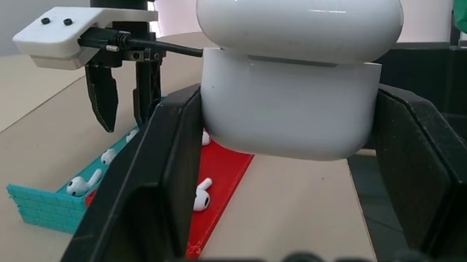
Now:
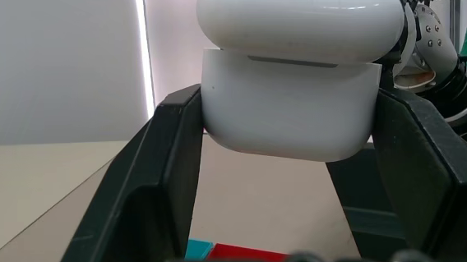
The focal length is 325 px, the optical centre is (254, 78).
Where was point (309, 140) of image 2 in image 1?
moved
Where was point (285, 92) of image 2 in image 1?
moved
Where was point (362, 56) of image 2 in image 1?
on the gripper
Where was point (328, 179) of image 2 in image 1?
hidden
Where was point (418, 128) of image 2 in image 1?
on the gripper
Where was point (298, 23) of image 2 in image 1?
moved
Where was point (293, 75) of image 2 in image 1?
moved
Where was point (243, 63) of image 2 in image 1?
moved
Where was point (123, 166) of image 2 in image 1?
on the gripper
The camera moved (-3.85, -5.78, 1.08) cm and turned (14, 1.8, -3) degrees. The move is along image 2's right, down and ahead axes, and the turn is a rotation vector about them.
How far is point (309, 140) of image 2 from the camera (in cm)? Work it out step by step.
Match in image 1: it moved, so can't triangulate
Estimated depth ≈ 9.0 cm
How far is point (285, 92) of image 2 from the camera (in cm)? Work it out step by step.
Match in image 1: it moved, so can't triangulate
Estimated depth ≈ 8.9 cm
